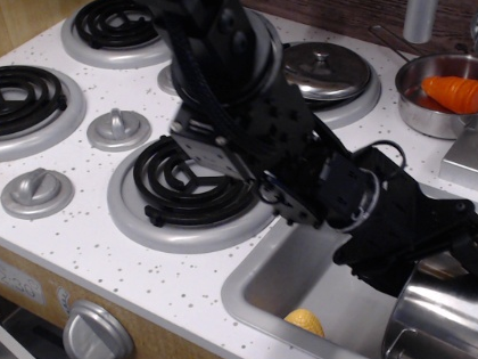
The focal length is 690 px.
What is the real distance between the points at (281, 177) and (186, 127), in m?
0.071
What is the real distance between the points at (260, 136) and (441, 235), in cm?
16.9
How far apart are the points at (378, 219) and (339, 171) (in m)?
0.038
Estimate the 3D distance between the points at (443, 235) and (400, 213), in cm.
3.5
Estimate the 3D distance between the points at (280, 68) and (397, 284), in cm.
21.4
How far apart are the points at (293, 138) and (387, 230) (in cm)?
9.8
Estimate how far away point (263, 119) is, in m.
0.299
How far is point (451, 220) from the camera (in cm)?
40.2
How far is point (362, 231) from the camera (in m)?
0.409
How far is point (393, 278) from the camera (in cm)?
46.1
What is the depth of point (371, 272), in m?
0.451
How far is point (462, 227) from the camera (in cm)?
40.8
